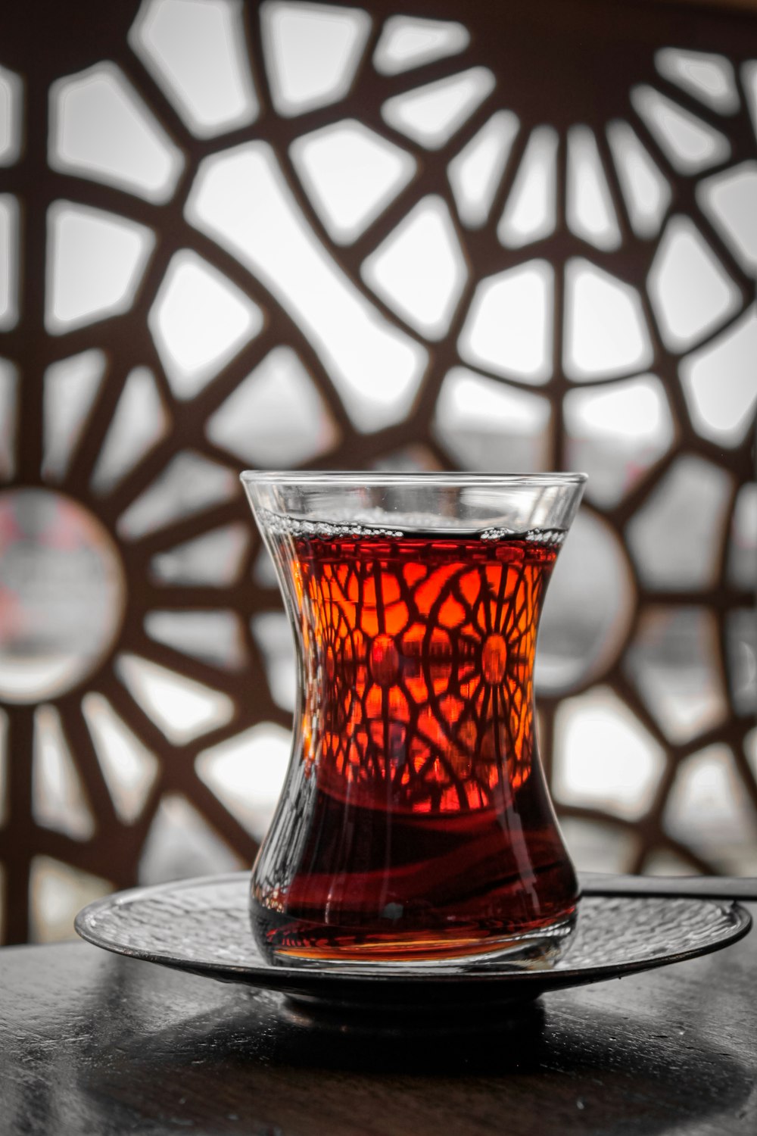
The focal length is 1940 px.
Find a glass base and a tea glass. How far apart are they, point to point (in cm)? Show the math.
Glass base: pixel (425, 947), depth: about 32.6 cm
Tea glass: pixel (412, 719), depth: about 34.0 cm
Gap across the image: about 3.7 cm
Depth gap = 34.0 - 32.6 = 1.4 cm
Distance = sqrt(gap across the image^2 + depth gap^2) = sqrt(3.7^2 + 1.4^2) = 4.0 cm
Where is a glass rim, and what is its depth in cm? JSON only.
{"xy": [400, 476], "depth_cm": 33.2}
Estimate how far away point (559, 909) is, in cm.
34.0
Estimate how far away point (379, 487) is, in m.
0.335
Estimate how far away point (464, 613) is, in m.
0.343
